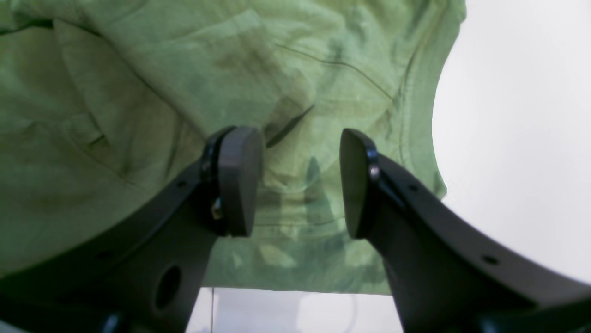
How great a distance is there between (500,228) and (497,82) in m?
0.137

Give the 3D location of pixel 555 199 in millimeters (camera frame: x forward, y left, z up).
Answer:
(251, -262, -33)

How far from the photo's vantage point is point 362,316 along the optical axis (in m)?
0.229

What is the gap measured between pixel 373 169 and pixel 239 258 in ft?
0.444

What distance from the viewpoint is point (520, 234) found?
250 millimetres

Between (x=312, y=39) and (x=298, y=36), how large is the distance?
0.033 ft

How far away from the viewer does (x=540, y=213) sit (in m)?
0.250

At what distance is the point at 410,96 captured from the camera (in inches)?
7.92

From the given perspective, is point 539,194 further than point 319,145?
Yes

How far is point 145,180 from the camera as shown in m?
0.150

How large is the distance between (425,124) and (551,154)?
0.146 m

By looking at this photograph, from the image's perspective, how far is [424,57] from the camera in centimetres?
19.9

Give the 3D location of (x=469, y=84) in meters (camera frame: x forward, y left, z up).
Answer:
(0.211, -0.145, 0.069)

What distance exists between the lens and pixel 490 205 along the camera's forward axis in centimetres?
23.6

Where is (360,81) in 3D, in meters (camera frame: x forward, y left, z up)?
(0.188, -0.048, 0.064)

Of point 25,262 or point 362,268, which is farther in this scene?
point 362,268

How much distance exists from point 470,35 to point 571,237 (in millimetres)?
245

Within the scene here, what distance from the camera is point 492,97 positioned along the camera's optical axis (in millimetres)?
217

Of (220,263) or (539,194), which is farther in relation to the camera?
(539,194)

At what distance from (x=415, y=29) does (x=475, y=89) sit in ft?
0.242

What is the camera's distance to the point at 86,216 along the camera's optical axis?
0.143m
